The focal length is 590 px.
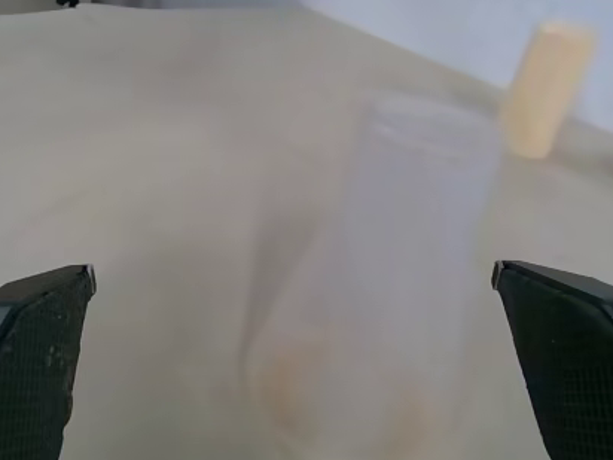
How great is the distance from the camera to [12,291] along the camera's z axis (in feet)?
0.262

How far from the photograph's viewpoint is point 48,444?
2.99 inches

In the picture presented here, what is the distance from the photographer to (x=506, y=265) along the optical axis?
10.5 cm

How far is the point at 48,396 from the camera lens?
7.7 cm

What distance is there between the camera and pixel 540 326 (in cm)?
9.1

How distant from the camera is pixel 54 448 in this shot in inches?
3.07

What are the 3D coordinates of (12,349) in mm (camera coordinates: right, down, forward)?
(-35, 14, 67)

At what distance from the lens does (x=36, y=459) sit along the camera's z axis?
0.072m

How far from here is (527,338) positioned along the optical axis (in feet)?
0.315

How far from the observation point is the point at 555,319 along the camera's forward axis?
0.283ft

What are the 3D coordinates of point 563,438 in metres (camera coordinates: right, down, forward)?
(0.036, 0.029, 0.083)
